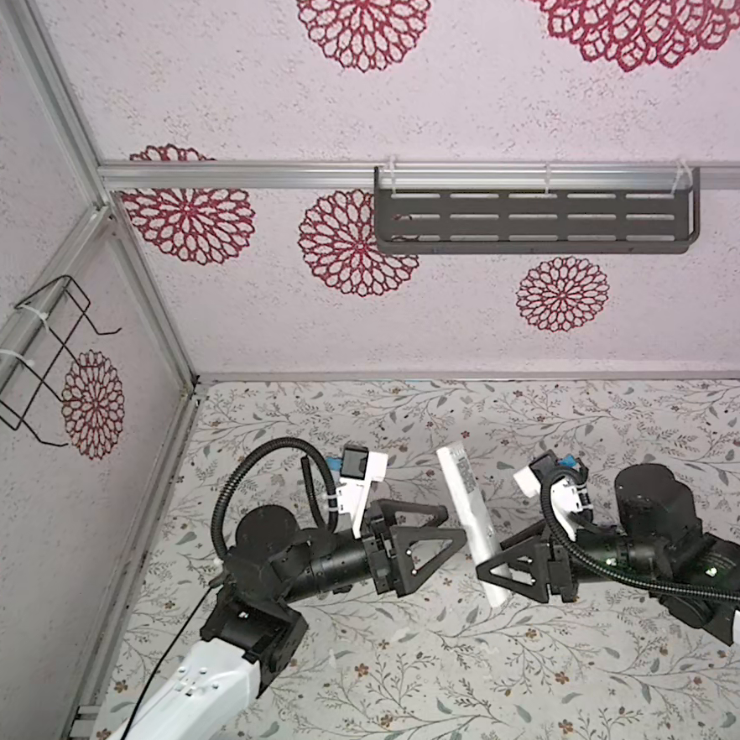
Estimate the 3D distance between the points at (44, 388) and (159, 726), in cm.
50.3
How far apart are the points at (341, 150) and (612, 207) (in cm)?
41.8
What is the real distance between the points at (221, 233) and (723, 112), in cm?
79.7
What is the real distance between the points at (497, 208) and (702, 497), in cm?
58.3
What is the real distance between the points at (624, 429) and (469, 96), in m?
0.61
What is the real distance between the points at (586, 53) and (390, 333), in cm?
56.8
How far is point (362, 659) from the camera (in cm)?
88.3
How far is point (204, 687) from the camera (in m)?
0.52
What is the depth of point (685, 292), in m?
1.14
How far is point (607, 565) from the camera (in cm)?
62.6
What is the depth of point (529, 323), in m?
1.20
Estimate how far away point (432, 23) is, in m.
0.81
